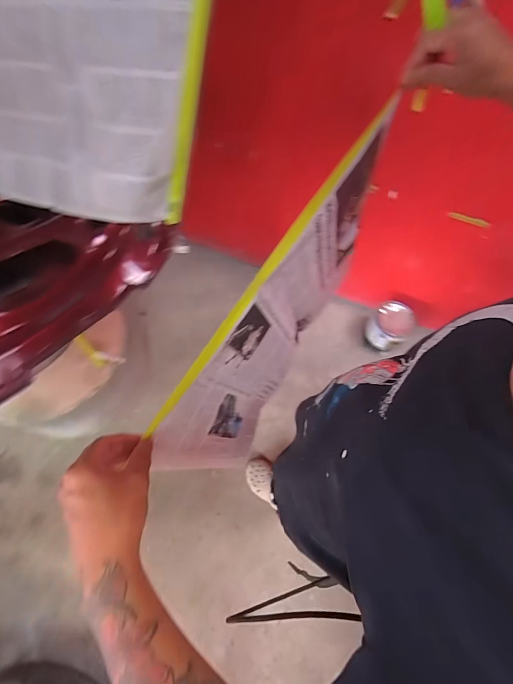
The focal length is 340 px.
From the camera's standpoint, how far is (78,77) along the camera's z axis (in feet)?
1.44

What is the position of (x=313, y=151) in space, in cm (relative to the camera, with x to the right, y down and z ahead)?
(19.3, -64.2, 115.7)

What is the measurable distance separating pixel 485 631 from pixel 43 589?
1646mm

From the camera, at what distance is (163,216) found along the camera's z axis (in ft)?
1.77

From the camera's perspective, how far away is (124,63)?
0.41 metres

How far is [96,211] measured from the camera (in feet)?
1.77

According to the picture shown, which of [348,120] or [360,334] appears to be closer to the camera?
[348,120]

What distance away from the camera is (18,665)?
103.3 cm

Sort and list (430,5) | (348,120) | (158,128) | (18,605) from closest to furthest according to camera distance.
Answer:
(430,5)
(158,128)
(348,120)
(18,605)

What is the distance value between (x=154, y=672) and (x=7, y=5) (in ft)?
2.27

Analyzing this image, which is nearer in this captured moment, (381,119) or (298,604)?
(381,119)

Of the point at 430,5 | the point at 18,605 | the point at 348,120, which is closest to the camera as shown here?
the point at 430,5

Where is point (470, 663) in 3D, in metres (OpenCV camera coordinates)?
(0.092, 0.137, 0.147)

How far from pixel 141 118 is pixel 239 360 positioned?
341 mm

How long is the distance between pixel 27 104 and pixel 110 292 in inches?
11.19

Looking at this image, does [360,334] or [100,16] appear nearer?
[100,16]

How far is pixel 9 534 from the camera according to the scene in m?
1.22

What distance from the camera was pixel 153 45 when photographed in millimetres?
382

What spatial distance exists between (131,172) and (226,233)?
3.448 ft

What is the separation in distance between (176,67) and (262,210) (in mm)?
1049

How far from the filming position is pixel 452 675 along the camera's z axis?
0.15 meters

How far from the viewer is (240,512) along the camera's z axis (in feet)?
4.17

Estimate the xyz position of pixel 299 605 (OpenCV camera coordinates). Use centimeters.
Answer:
(14.5, 88.5, 115.5)
